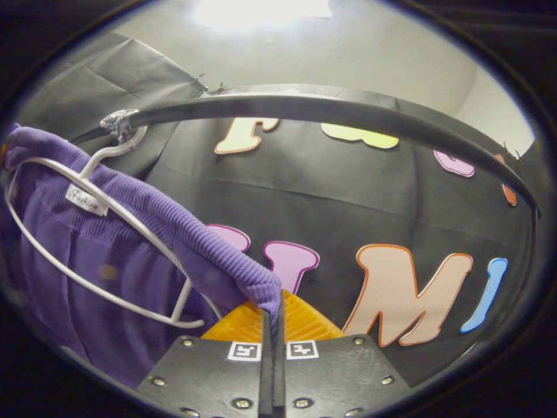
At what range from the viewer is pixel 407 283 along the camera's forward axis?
287 mm

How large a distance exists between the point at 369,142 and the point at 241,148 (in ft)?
1.260

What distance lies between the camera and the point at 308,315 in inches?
3.60

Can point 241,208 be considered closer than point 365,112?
No

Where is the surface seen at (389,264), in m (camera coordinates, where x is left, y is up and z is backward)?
(-0.222, -0.123, -0.306)

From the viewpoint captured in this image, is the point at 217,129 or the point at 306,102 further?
the point at 217,129

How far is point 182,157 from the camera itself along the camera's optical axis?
58.2 centimetres

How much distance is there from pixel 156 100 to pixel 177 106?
74.6 centimetres

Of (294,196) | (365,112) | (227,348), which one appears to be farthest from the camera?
(294,196)

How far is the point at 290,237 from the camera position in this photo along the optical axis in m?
0.401

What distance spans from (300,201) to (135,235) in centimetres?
35.7

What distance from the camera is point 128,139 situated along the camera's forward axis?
116 mm

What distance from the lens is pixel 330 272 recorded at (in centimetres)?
35.3

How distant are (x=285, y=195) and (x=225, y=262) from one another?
0.347 m

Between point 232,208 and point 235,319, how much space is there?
1.297 feet

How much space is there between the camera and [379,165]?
0.417 meters

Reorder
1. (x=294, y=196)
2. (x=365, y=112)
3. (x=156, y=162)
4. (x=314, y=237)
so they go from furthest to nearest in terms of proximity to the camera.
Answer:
(x=156, y=162)
(x=294, y=196)
(x=314, y=237)
(x=365, y=112)

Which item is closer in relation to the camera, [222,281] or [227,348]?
[227,348]

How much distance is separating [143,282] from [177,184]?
49.9cm

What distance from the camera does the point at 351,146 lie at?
1.505ft

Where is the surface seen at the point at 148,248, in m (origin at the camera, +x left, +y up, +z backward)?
(0.107, -0.036, -0.122)

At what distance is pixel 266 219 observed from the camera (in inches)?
17.03

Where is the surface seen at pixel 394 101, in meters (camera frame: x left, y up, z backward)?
(-0.471, 0.493, -0.514)
